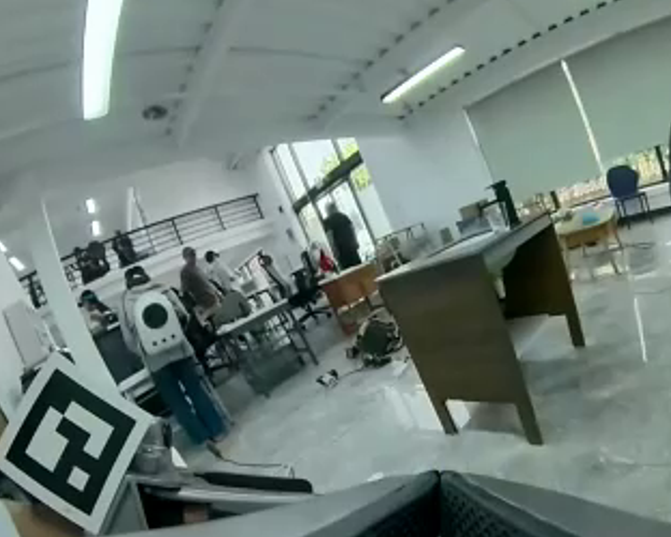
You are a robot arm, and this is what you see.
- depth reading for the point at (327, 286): 4.10 m.
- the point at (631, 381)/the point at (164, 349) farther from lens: The point at (164, 349).
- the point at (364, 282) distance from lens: 4.17 m.
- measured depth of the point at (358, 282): 4.13 m.
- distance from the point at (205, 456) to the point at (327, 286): 2.34 m.
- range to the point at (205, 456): 2.35 m.
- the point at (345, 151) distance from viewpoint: 5.71 m.
